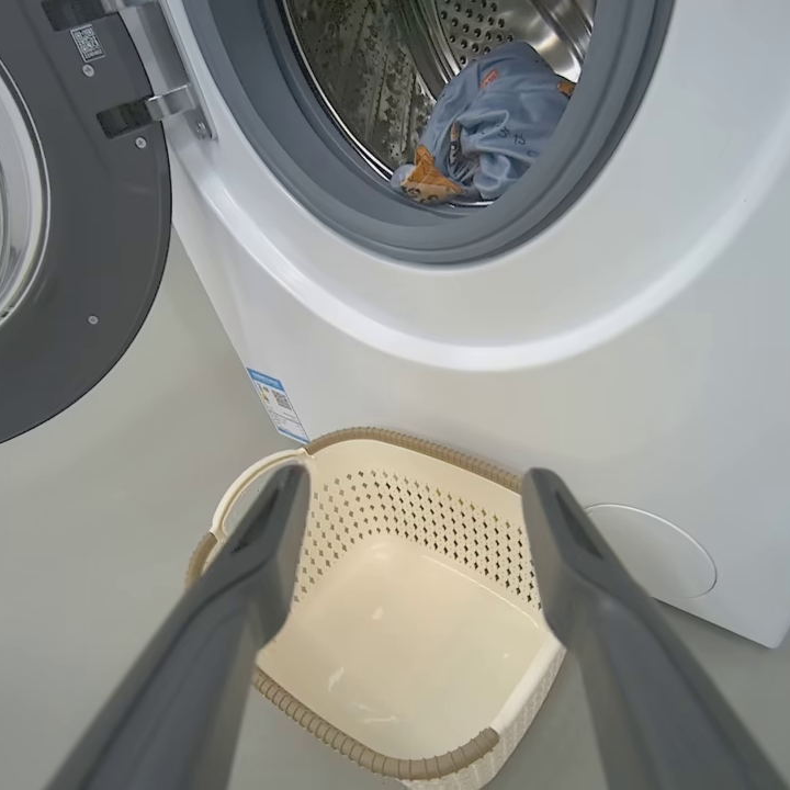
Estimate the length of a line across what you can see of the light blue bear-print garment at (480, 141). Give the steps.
True size ≈ 12.9 cm
Endpoints: (451, 192), (534, 51)
Size in the image = √((534 − 451)² + (192 − 51)²) = 164 px
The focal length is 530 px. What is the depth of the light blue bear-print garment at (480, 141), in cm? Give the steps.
Depth = focal length × true size / size in the image = 530 × 12.9 / 164 = 41.7 cm
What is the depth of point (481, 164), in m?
0.40
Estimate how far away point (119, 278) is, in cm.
43.0
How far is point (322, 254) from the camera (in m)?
0.44
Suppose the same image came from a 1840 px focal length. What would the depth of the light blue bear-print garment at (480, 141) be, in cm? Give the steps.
Depth = focal length × true size / size in the image = 1840 × 12.9 / 164 = 144.7 cm
